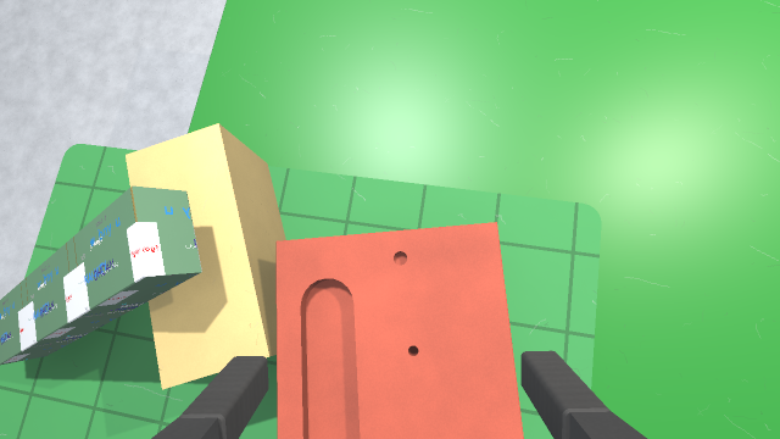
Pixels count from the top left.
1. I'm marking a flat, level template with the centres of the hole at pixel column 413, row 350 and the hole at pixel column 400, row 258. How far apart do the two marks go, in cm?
approximately 4.5 cm
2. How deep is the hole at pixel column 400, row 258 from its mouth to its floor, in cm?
approximately 0.4 cm
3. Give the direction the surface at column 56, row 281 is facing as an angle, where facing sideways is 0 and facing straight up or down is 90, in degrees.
approximately 62 degrees
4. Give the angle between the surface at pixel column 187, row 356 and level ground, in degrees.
approximately 0 degrees
